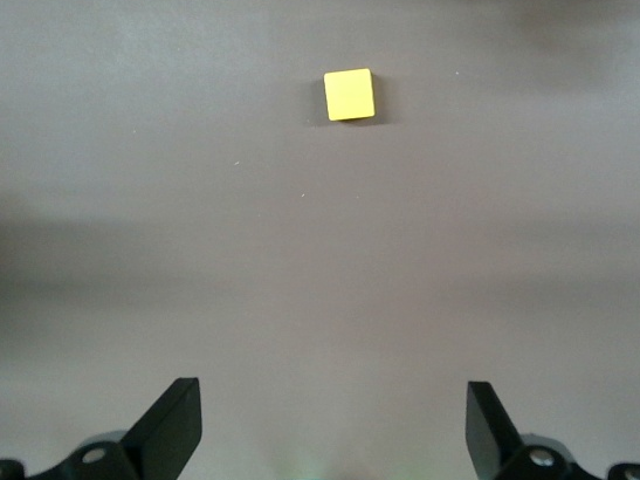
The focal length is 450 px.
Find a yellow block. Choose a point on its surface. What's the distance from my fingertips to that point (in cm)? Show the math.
Where the fingertips would meet: pixel (338, 392), depth ≈ 16.4 cm
Yellow block: pixel (350, 86), depth ≈ 48.6 cm
Ahead = object depth − fingertip depth = 48.6 − 16.4 = 32.2 cm
Right of the fingertips ≈ -0.8 cm
Down from the fingertips ≈ -21.2 cm
Distance = √(ahead² + right² + down²) = √(32.2² + (-0.8)² + (-21.2)²) = 38.6 cm
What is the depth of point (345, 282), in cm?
59.4
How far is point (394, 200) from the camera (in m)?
0.564
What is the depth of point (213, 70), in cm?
53.0
